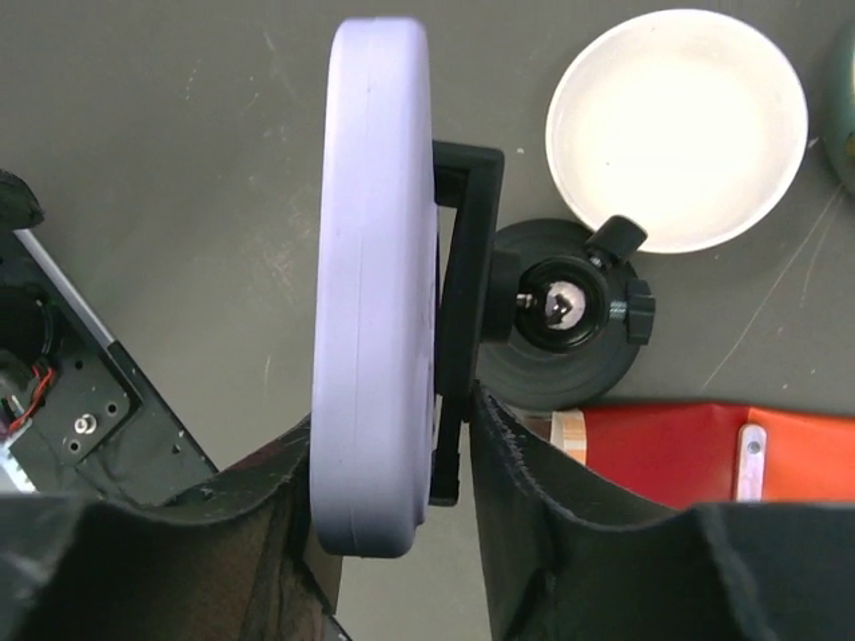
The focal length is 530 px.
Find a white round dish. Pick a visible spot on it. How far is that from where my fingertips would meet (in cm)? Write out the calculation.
Where the fingertips would meet: pixel (414, 396), depth: about 14.9 cm
White round dish: pixel (677, 116), depth: about 27.2 cm
Ahead = object depth - fingertip depth = 27.2 - 14.9 = 12.3 cm
Right of the fingertips: about 13.5 cm
Down from the fingertips: about -12.9 cm
Distance = sqrt(ahead^2 + right^2 + down^2) = sqrt(12.3^2 + 13.5^2 + (-12.9)^2) = 22.4 cm
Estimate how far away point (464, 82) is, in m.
0.323
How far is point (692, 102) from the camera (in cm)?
26.4
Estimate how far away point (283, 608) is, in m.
0.069
